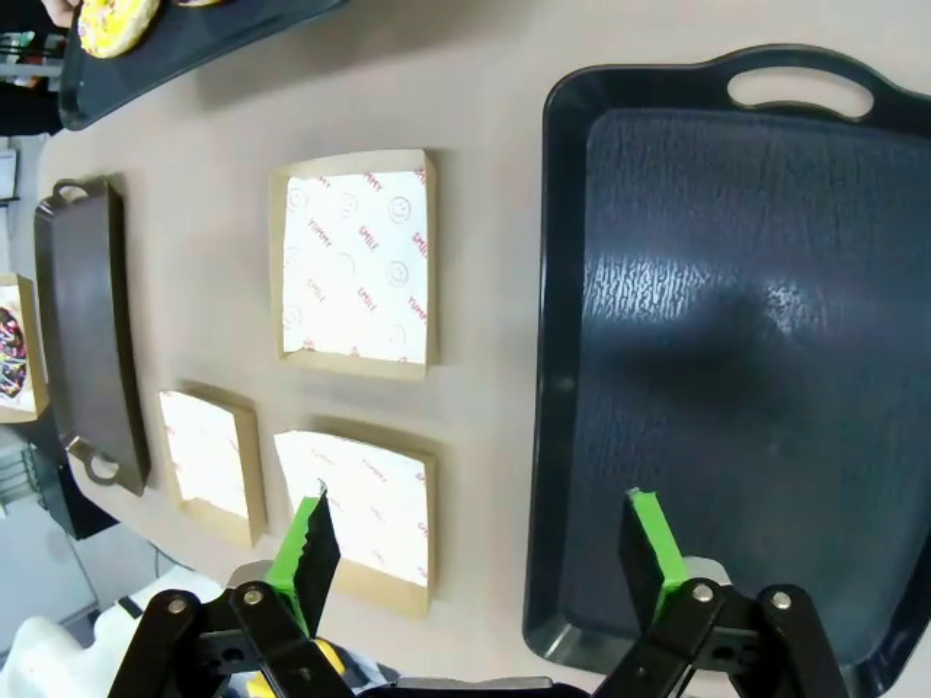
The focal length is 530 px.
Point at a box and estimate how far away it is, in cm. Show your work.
Pixel: (354, 217)
Endpoints: (353, 154), (353, 372)
Size in pixels = 372 - 154 = 218 px
True size ≈ 15.8 cm
Distance = focal length × true size / size in pixels = 530 × 15.8 / 218 = 38.4 cm
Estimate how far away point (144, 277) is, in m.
0.492
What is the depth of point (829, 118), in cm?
21.7
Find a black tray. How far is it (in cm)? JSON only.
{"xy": [735, 294], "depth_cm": 26.2}
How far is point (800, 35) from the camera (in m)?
0.213
